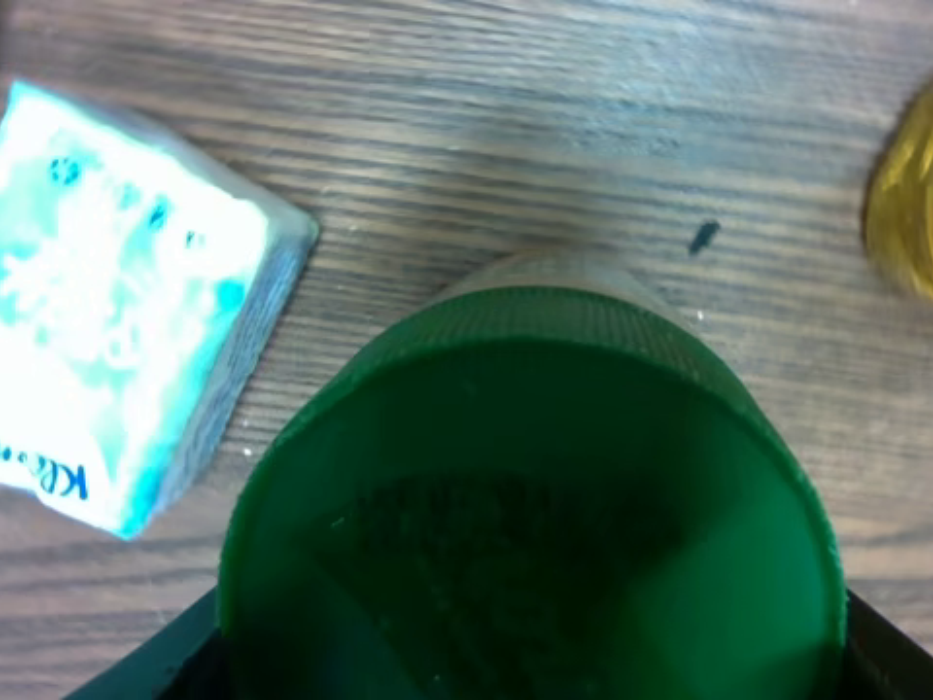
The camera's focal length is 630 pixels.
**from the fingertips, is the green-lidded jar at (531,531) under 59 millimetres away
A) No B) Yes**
B) Yes

